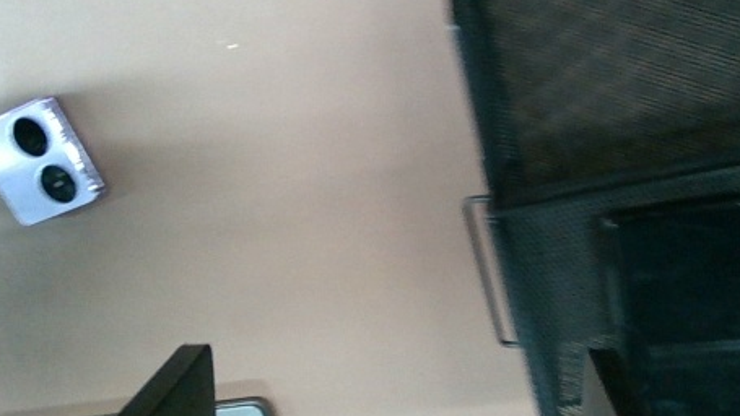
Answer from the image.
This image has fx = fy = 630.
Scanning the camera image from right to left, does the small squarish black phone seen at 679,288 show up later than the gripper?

no

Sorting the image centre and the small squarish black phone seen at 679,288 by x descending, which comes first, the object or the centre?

the object

